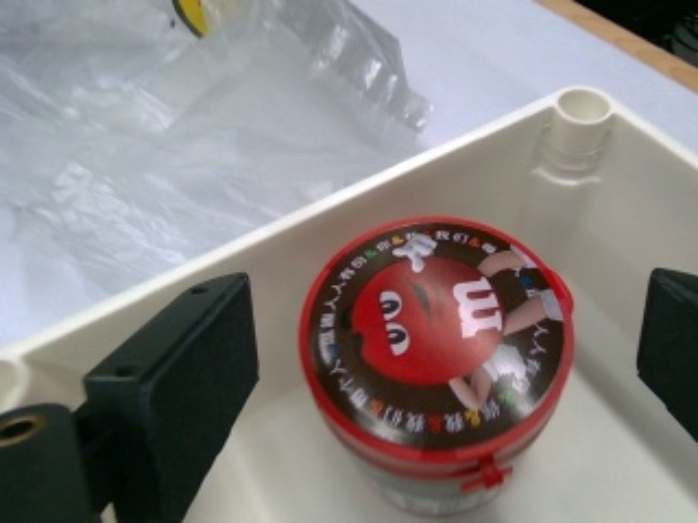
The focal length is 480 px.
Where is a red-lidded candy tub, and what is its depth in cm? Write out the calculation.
Pixel: (437, 349)
Opposite edges: (318, 275), (540, 430)
Size in the image = √((540 − 318)² + (430 − 275)²) = 271 px
Actual size ≈ 6.4 cm
Distance from the camera = focal length × actual size / size in the image = 480 × 6.4 / 271 = 11.3 cm
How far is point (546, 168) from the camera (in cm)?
16.5
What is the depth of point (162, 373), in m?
0.062
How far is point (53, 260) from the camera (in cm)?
22.6
